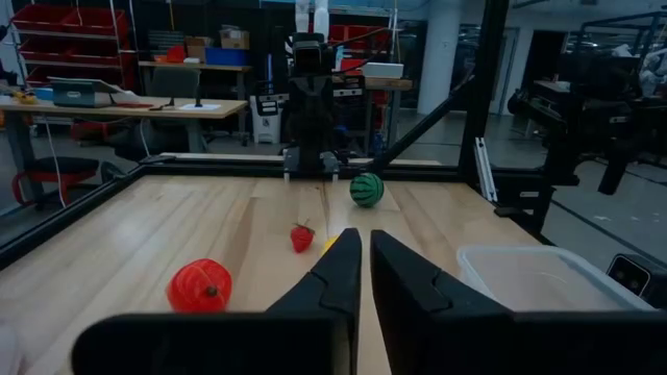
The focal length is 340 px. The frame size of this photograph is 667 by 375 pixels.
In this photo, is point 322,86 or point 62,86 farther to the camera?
point 62,86

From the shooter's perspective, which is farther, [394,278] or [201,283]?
[201,283]

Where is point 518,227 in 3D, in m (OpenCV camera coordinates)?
(0.315, 0.063, 0.579)

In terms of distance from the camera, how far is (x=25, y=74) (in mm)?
3294

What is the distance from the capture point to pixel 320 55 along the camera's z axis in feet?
1.819

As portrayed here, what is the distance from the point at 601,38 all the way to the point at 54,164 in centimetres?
588.5

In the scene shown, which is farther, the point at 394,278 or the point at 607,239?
the point at 607,239

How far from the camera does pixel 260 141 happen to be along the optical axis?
3.536 meters

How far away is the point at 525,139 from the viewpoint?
4157 millimetres

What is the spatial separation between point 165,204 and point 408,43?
178.35 inches

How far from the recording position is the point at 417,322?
6.4cm

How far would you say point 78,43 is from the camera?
339.6 centimetres

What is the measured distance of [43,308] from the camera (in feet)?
1.108

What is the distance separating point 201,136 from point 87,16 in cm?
262.7

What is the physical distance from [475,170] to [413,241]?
13.52 inches

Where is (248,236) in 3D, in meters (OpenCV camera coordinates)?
(-0.130, 0.068, 0.501)

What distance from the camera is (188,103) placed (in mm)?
2154
